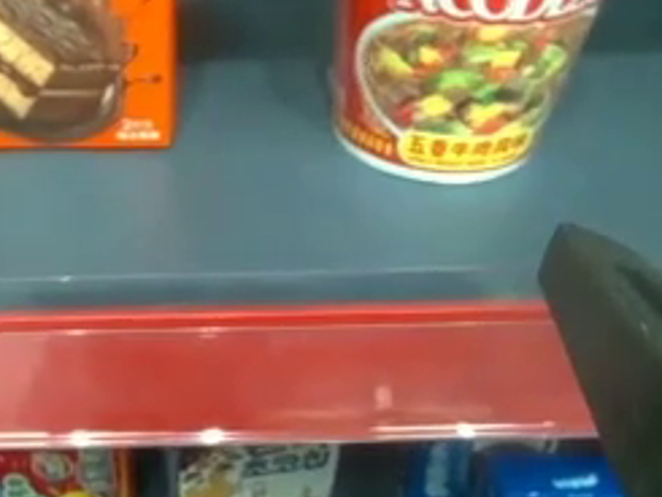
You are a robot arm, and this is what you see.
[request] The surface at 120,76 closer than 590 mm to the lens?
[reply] Yes
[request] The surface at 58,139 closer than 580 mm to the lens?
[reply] Yes
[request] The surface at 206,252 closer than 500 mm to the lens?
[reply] Yes
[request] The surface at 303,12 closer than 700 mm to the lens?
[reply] Yes
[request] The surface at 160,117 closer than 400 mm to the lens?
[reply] Yes
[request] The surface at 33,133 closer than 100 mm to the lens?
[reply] No
